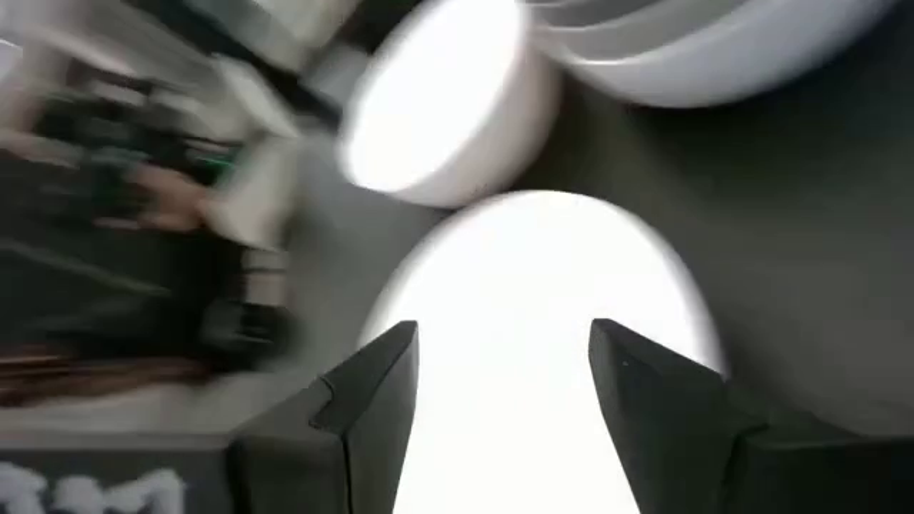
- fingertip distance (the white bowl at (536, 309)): 13.6 centimetres
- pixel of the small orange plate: not found
